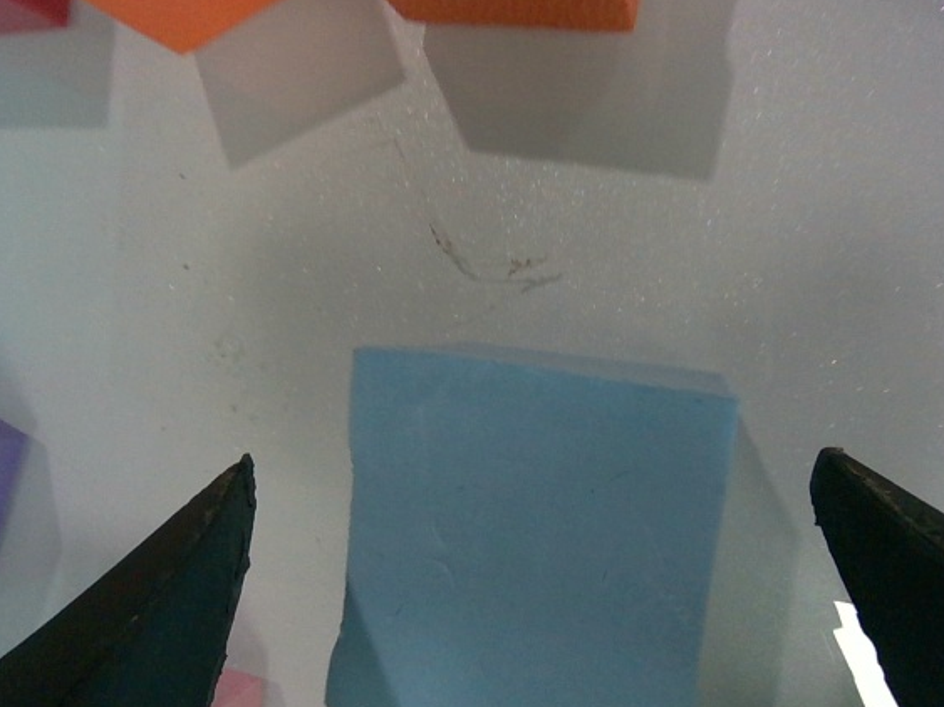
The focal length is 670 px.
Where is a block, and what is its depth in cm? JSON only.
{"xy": [540, 493], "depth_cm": 9.6}
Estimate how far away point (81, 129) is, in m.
0.213
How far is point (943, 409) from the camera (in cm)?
13.4
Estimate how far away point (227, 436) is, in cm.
19.3
